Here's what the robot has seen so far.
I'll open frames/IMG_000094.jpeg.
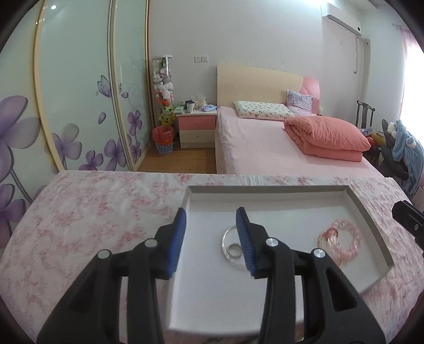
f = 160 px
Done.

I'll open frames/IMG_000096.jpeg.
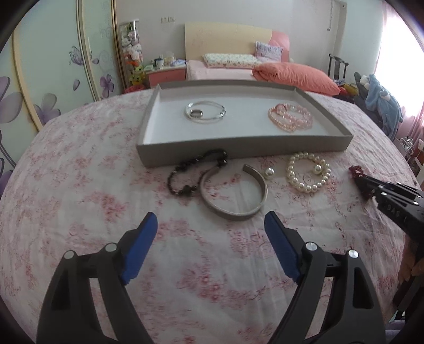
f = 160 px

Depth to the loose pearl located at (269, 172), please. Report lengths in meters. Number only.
0.17
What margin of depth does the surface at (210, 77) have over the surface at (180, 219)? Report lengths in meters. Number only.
1.13
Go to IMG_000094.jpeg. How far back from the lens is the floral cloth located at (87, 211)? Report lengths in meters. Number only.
0.24
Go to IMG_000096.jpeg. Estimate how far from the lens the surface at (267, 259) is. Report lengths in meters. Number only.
0.12
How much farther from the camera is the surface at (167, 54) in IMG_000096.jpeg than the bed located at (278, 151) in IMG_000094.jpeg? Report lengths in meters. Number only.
0.55
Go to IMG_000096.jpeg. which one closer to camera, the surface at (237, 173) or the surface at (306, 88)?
surface at (237, 173)
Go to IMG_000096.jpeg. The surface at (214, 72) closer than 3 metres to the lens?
Yes
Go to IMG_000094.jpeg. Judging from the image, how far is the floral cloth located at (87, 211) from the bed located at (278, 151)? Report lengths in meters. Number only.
1.13
